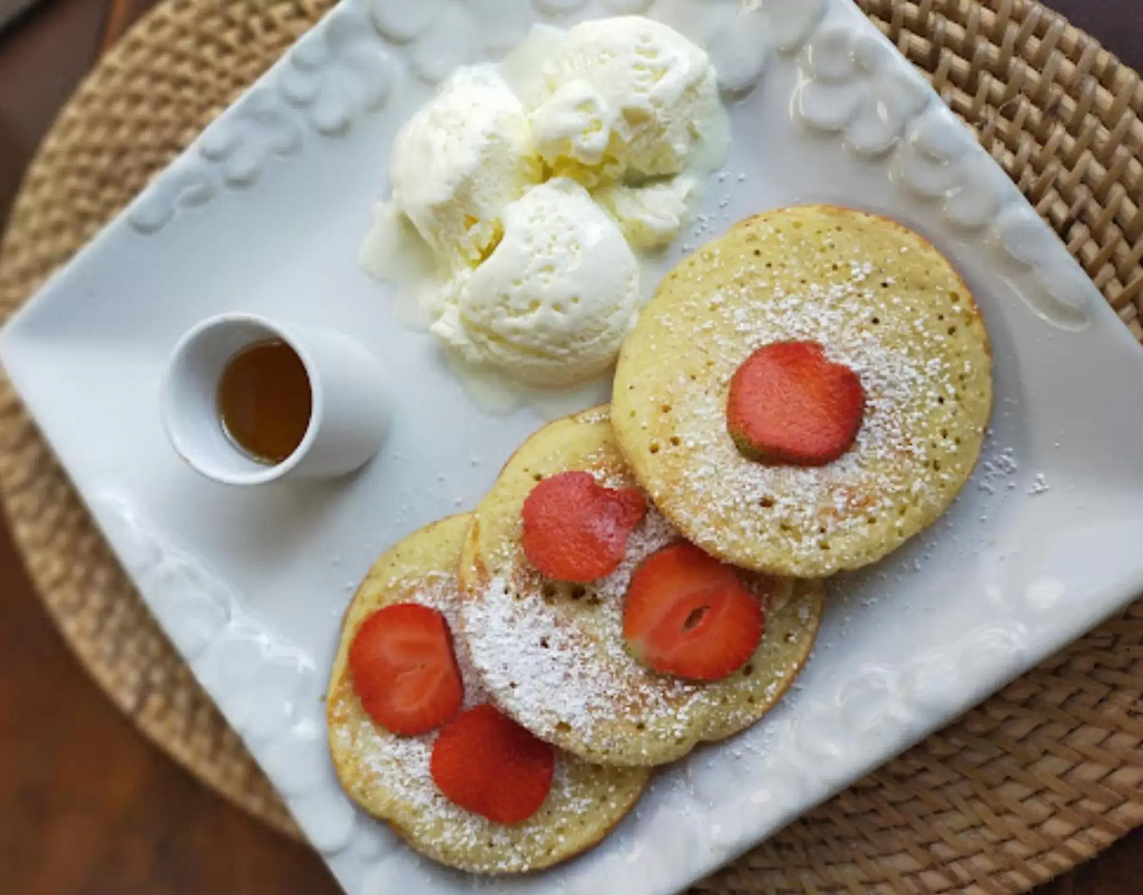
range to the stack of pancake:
38.9 cm.
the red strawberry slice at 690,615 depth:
39.3 cm.
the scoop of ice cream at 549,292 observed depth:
39.9 cm.
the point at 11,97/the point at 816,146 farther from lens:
The point at 11,97.
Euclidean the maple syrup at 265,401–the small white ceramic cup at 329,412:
2.5 cm.
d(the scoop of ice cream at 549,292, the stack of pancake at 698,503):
6.8 cm.
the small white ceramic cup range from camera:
39.9 cm.
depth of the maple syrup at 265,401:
41.4 cm.
